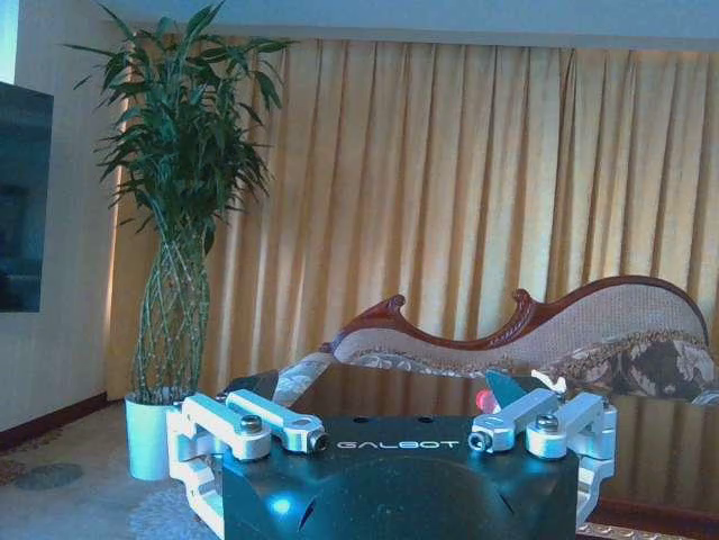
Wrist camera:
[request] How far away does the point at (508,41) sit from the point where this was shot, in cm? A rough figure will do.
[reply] That's 247 cm.
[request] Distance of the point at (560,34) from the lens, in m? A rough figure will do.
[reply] Estimated at 2.34 m.
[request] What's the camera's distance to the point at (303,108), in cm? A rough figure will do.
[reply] The camera is 266 cm from the point at (303,108).
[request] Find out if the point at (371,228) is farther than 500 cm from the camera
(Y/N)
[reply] N
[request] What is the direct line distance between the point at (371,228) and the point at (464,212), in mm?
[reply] About 549 mm apart.
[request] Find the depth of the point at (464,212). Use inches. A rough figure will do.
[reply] I'd estimate 101 in.
